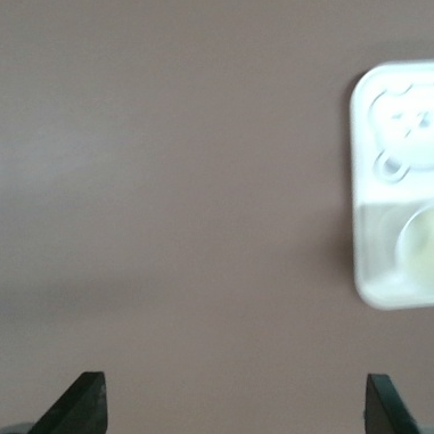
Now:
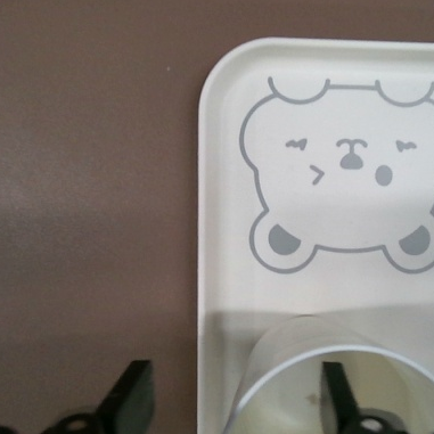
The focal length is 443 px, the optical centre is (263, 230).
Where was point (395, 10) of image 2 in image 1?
out of view
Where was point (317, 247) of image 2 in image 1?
[408, 168]
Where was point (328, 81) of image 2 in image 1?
[412, 83]
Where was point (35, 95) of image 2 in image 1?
[264, 101]
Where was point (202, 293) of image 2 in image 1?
[355, 195]
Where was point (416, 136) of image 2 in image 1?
out of view
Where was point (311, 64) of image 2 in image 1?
[403, 74]
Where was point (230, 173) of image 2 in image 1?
[365, 134]
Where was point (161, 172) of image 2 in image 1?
[329, 136]
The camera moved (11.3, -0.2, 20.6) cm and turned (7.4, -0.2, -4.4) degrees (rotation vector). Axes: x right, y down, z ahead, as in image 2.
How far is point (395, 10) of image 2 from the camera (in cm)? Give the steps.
Same point in image 1: out of view, so can't triangulate
Estimated depth ≈ 20.7 cm
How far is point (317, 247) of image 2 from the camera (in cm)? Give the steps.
Same point in image 1: (408, 168)
Lens distortion: small
Corrected for the turn = (408, 168) rotated by (-7.4, 0.2, 4.4) degrees = (411, 237)
Shift in x = 411 − 317 = 94 px
Pixels from centre = 411 − 263 = 148 px
Depth = (focal length × move right − pixels from centre × move ahead) ÷ shift = (443 × 11.3 − 148 × 20.6) ÷ 94 = (5005.9 − 3048.8) ÷ 94 = 1957.1 ÷ 94 = 20.8 cm
